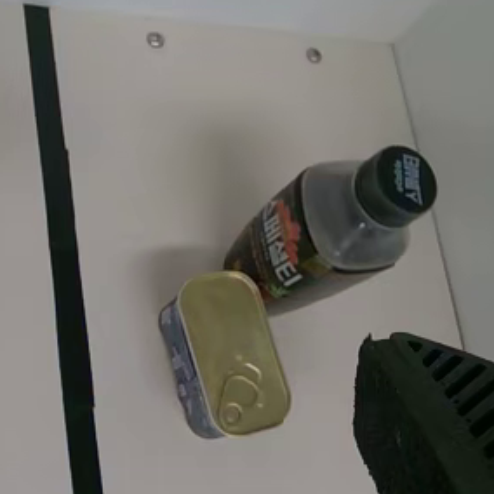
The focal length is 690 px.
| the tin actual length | 99 mm. |
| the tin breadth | 66 mm. |
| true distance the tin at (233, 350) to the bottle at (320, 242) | 88 mm. |
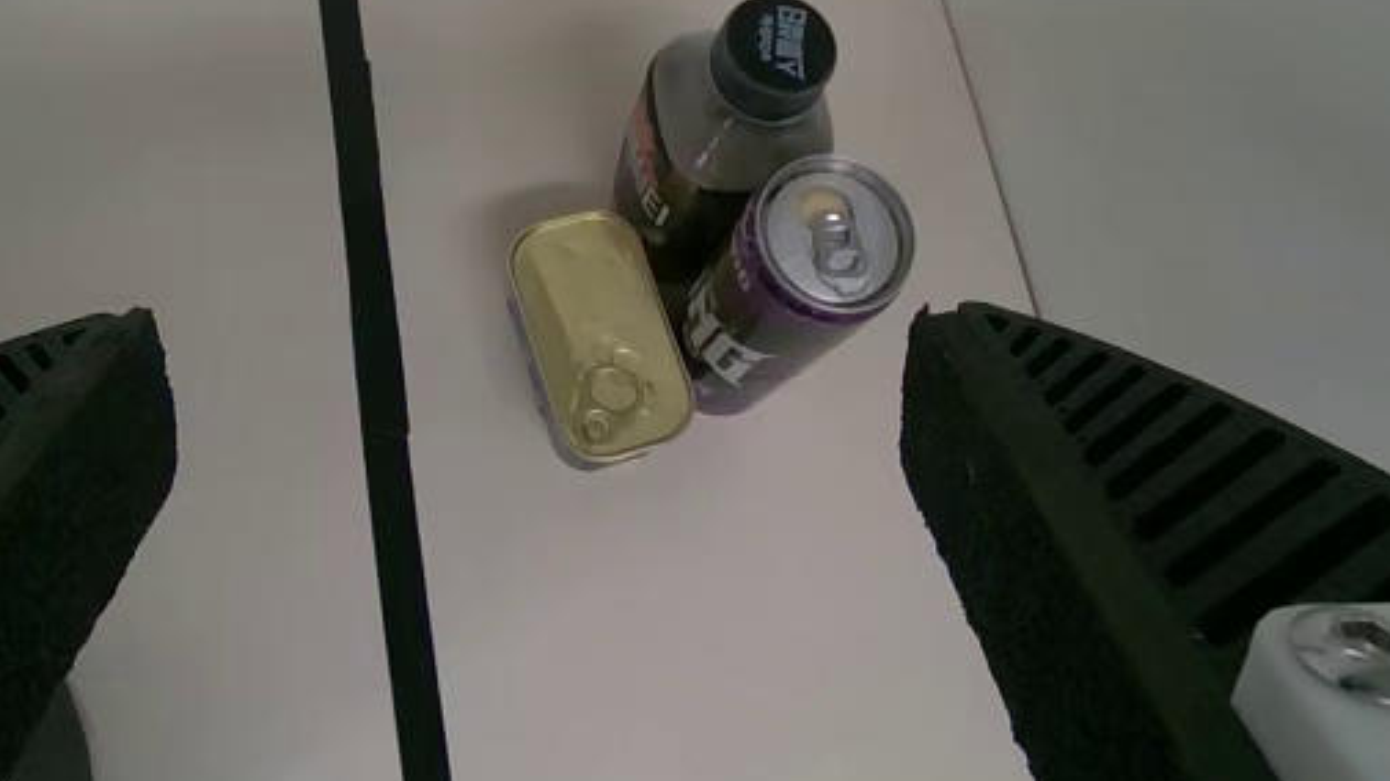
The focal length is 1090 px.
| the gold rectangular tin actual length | 102 mm. |
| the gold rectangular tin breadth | 57 mm. |
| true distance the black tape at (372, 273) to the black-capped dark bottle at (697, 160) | 170 mm. |
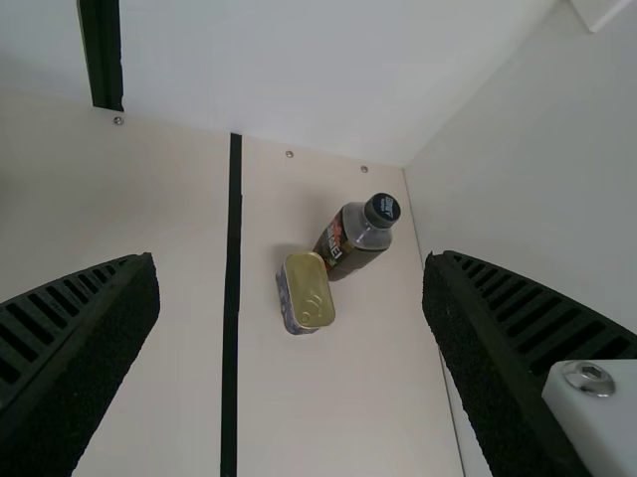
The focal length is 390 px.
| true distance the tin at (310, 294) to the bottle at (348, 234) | 93 mm. |
